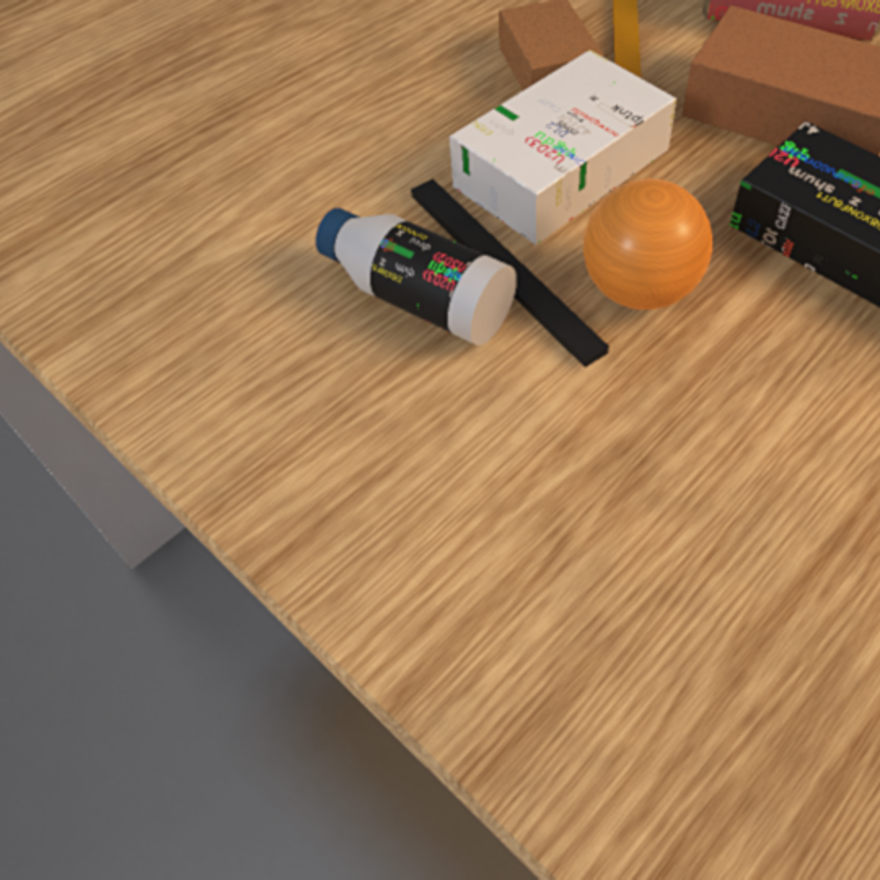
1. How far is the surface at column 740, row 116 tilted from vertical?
0 degrees
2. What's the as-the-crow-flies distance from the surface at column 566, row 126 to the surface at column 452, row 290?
16 cm
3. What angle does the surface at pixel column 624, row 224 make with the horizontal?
37 degrees
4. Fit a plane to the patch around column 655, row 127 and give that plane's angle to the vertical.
0 degrees
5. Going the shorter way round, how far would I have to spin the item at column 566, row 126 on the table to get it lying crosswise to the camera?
42 degrees
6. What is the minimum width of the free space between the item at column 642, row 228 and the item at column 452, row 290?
4 cm
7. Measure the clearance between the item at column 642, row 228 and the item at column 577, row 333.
2 cm
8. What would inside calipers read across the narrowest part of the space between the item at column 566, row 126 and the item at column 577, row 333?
1 cm
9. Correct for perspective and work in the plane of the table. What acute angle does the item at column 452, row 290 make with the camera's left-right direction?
34 degrees
